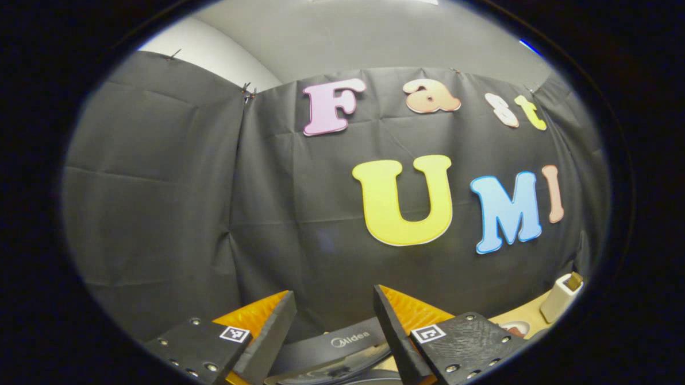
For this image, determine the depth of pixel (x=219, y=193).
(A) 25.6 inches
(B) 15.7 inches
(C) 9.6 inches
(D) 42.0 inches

A

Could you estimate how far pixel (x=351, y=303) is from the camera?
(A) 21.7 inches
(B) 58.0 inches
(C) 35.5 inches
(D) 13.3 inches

A

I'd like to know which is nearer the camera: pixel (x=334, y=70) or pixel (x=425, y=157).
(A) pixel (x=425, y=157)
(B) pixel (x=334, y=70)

A

